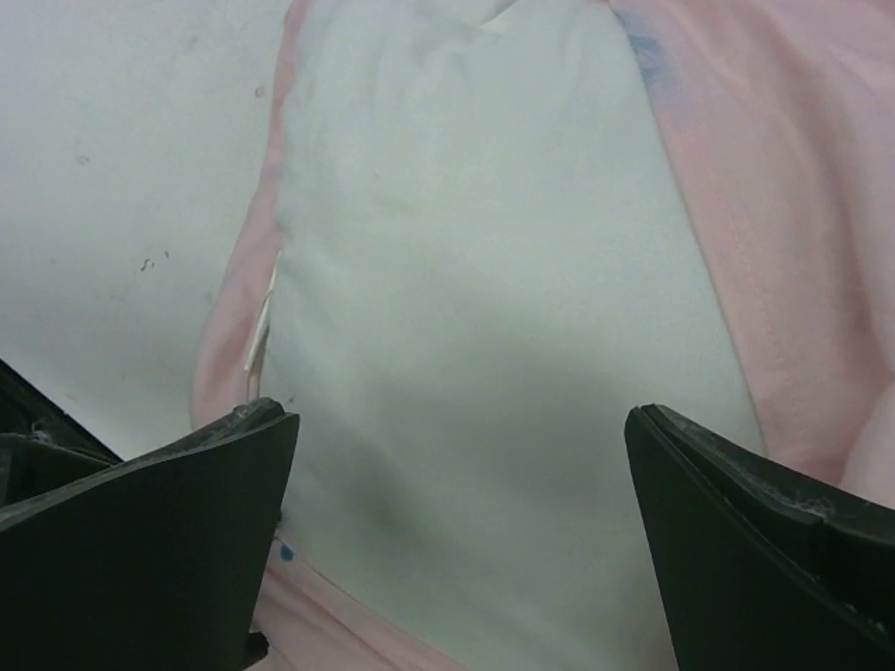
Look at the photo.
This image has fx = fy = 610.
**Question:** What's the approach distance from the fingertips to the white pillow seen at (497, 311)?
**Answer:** Around 13.4 cm forward.

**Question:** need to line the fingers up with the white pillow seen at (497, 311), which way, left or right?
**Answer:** Confirmed: right.

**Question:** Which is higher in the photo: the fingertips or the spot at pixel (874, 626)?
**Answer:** The fingertips are higher in the photo.

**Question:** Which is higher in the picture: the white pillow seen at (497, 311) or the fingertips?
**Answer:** In the picture, the white pillow seen at (497, 311) appears higher than the fingertips.

